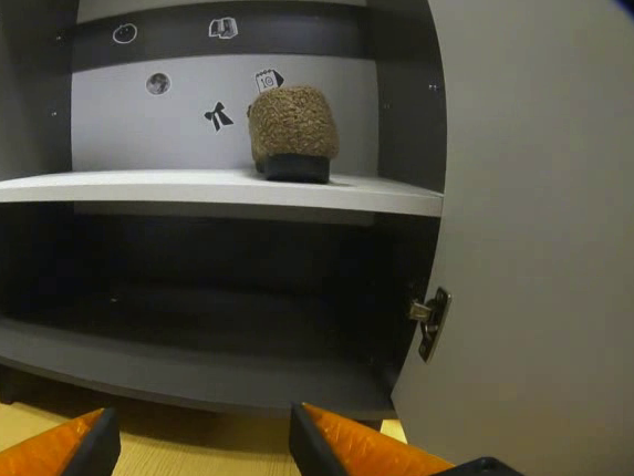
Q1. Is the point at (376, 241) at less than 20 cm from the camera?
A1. no

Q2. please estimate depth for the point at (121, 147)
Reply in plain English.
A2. Its depth is about 48 cm.

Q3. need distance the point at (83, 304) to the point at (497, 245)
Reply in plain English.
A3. That's roughly 48 cm.

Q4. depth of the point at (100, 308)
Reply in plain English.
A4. That's 39 cm.

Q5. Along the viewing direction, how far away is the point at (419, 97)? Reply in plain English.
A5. 34 cm, roughly.

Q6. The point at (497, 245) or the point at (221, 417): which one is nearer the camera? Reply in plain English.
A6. The point at (497, 245) is closest.

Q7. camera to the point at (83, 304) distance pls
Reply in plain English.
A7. Approximately 39 cm.

